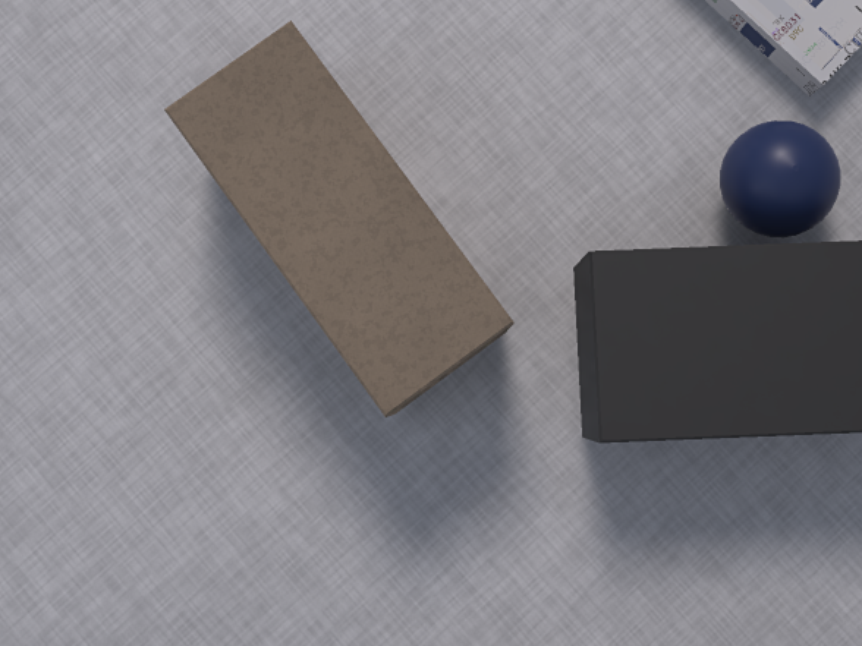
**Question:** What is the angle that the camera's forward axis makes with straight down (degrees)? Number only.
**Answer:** 3

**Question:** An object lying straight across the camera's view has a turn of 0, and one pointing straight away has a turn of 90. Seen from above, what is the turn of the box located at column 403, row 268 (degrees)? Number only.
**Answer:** 54

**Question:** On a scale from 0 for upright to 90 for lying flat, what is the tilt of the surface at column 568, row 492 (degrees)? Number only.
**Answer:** 90

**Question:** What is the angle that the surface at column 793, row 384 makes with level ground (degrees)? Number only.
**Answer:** 0

